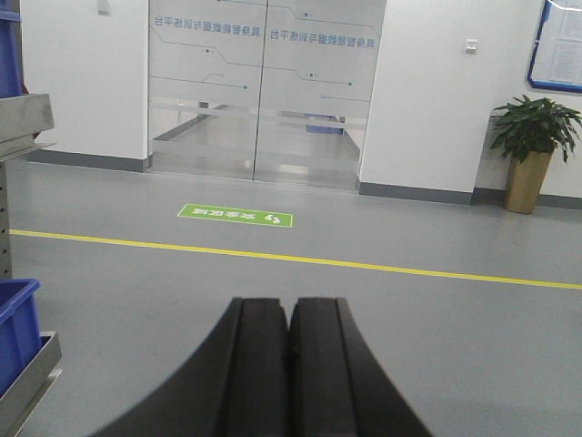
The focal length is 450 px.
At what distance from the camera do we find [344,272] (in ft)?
7.597

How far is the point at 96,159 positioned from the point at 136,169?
0.338 m

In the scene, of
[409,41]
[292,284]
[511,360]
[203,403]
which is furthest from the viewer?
[409,41]

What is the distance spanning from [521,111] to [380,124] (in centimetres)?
107.6

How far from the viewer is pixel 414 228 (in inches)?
122.26

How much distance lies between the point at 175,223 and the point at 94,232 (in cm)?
46.6

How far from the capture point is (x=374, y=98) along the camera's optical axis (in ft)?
11.790

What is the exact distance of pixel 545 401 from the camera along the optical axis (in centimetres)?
151.5

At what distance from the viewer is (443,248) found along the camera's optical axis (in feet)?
9.151

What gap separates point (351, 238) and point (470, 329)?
999 millimetres

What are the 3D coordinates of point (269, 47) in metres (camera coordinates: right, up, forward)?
(-0.108, 1.203, 3.551)

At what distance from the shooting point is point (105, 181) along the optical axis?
11.278ft

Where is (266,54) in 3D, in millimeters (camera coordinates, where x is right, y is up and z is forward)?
(-130, 1157, 3565)

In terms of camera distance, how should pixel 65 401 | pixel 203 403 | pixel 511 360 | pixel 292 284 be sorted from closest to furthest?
pixel 203 403 → pixel 65 401 → pixel 511 360 → pixel 292 284

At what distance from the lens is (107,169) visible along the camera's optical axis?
149.47 inches

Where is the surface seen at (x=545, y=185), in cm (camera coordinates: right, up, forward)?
(228.1, 12.6, 393.8)

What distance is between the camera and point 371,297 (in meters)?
2.092

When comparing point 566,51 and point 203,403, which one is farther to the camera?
point 566,51

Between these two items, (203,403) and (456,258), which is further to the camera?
(456,258)

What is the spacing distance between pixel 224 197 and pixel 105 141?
118.6cm

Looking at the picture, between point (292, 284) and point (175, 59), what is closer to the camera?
point (292, 284)

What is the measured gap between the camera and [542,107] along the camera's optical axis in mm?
3467

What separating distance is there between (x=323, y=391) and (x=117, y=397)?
57.30 inches
